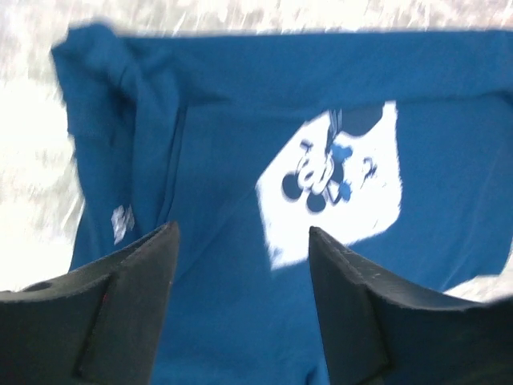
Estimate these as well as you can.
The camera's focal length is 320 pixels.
whats the distance to the t-shirt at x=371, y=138 from the gripper fingers
[inches] Return JSON.

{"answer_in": 9.8}

